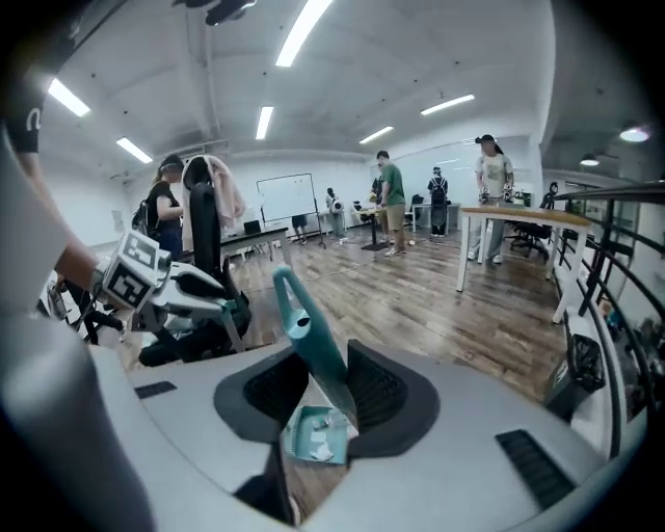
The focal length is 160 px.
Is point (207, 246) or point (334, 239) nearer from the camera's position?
point (207, 246)

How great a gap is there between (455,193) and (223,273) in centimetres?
497.0

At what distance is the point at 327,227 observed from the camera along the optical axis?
5276 millimetres

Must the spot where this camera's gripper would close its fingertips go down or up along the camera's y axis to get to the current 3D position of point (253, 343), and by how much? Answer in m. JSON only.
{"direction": "down", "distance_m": 0.552}

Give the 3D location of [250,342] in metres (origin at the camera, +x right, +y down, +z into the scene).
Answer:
(-0.621, 0.606, 1.071)

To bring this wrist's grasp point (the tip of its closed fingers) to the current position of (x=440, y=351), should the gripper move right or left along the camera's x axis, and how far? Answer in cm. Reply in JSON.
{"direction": "right", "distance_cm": 64.7}

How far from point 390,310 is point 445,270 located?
101.9 cm

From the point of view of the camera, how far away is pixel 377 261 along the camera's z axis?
2.296m

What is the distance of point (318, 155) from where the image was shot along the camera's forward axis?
4.716 m

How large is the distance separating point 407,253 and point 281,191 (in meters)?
2.847

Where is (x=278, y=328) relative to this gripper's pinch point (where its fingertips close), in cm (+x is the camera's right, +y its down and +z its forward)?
(-41.8, 47.4, 109.1)

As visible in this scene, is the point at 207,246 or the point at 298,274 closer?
the point at 207,246

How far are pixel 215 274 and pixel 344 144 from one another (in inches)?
226.03

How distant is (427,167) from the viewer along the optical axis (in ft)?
12.066

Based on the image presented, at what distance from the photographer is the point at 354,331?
1056 millimetres

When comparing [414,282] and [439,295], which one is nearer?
[439,295]

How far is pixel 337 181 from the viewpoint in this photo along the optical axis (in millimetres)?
5212

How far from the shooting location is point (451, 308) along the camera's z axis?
1049 millimetres

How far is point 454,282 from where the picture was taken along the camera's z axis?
4.461 ft

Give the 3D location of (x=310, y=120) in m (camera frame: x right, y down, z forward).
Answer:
(-0.604, -4.237, 3.603)

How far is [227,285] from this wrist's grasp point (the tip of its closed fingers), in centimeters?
76.2

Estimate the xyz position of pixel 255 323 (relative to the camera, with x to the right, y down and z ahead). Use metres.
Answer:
(-0.687, 0.537, 1.294)

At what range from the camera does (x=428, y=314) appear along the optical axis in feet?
3.464

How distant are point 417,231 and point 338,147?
12.143ft

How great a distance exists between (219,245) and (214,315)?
750 millimetres

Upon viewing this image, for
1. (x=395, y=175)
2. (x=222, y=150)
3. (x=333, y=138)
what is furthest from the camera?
(x=333, y=138)

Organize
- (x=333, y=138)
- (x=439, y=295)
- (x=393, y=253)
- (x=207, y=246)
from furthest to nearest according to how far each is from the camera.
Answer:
1. (x=333, y=138)
2. (x=393, y=253)
3. (x=439, y=295)
4. (x=207, y=246)
